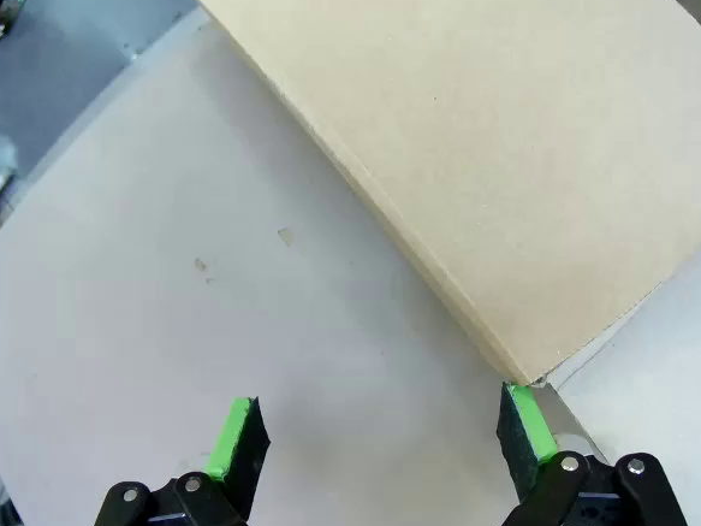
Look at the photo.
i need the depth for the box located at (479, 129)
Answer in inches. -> ~5.4 in
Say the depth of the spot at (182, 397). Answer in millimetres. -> ~260 mm
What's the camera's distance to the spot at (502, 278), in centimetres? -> ~13.1 cm
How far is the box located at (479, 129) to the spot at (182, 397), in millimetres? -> ~235 mm
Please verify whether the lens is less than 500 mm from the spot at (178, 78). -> Yes
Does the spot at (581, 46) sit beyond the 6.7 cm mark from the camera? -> Yes
